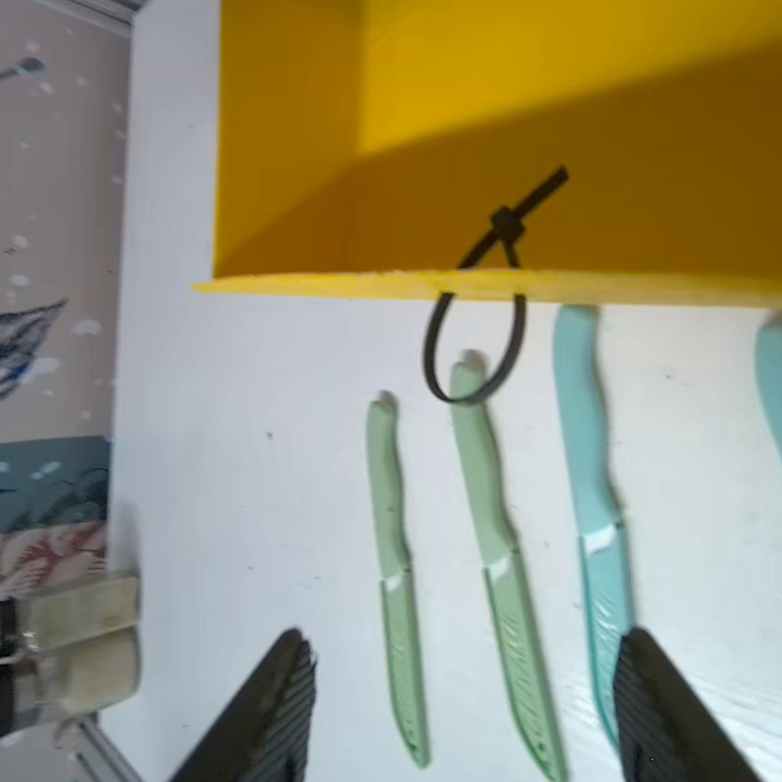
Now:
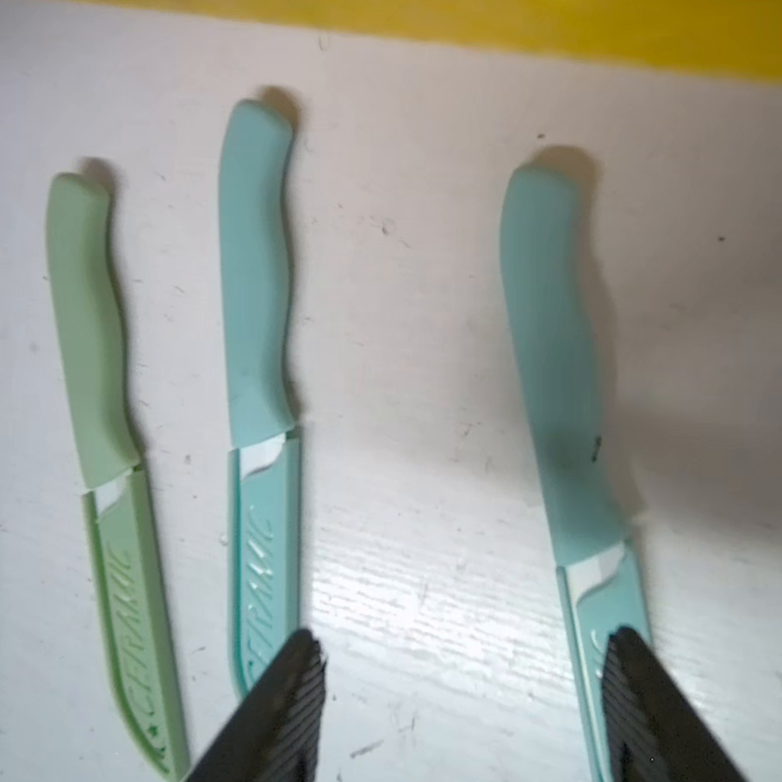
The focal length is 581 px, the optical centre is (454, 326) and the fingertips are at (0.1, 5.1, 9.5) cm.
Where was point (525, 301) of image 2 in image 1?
out of view
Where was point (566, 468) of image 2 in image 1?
out of view
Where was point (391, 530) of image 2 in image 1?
[703, 598]
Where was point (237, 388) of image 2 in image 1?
[577, 493]
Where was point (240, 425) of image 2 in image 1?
[582, 519]
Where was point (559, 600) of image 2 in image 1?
out of view
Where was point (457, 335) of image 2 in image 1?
[735, 447]
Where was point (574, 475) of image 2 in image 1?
out of view
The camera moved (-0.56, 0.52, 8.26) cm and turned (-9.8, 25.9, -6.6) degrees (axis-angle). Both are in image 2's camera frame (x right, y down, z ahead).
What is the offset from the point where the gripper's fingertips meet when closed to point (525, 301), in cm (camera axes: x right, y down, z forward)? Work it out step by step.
Match in image 1: out of view, so can't triangulate
Estimated depth ≈ 13.8 cm
Right of the camera = (x - centre x) · depth / focal length = (525 - 454) · 13.8 / 581 = 1.7 cm
Down from the camera = (y - centre y) · depth / focal length = (301 - 326) · 13.8 / 581 = -0.6 cm
From the fingertips = (right, down, depth) - fingertips = (1.7, -0.6, 13.8) - (0.1, 5.1, 9.5) = (1.6, -5.7, 4.3) cm
Would the fingertips close on that exact spot? no
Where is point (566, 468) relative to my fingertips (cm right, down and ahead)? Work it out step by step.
Match in image 1: out of view, so can't triangulate
Estimated depth ≈ 13.5 cm
Right of the camera ≈ 2.6 cm
Down from the camera ≈ 3.1 cm
From the fingertips = (right, down, depth) - fingertips = (2.6, 3.1, 13.5) - (0.1, 5.1, 9.5) = (2.5, -2.0, 4.0) cm
Would the fingertips close on that exact spot? no
